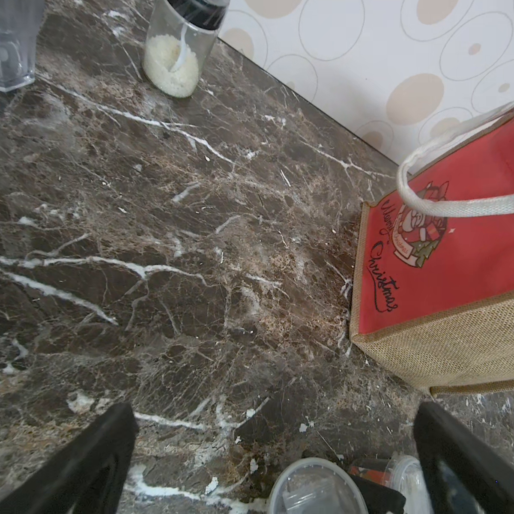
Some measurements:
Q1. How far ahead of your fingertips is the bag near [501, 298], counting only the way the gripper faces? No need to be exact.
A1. 15 centimeters from the fingertips.

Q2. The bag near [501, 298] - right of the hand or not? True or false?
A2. true

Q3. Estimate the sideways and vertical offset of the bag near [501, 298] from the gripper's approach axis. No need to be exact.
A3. Move 20 centimeters right and 6 centimeters down.

